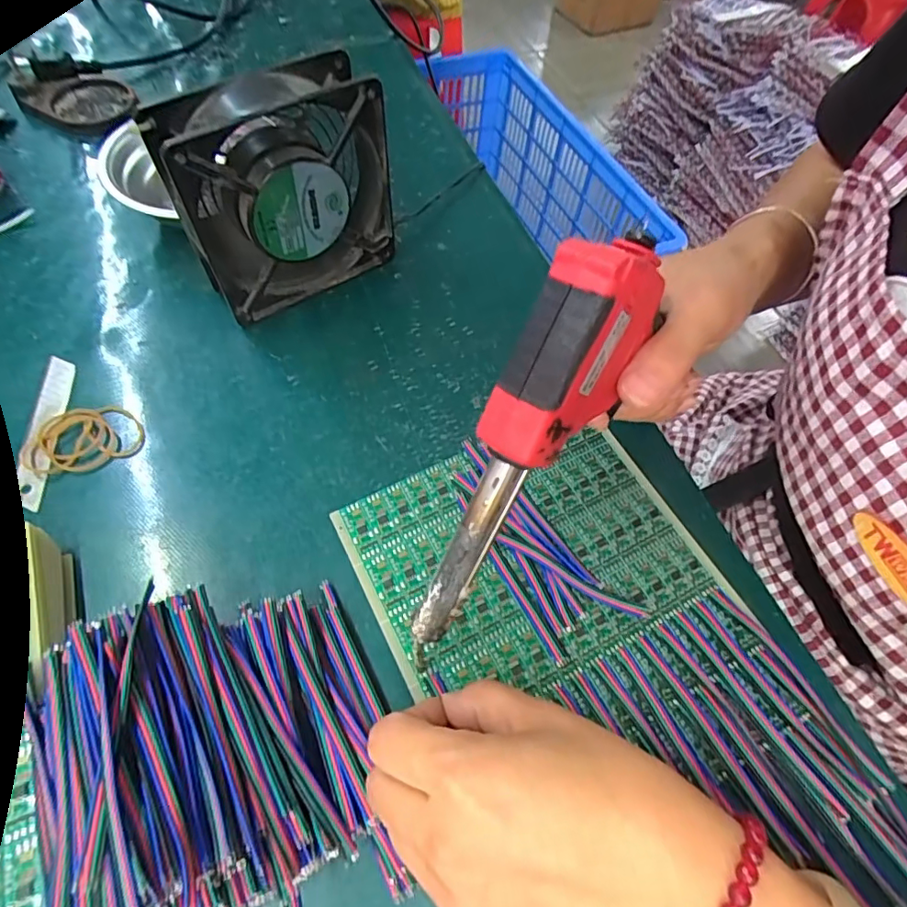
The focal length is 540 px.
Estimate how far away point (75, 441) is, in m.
0.301
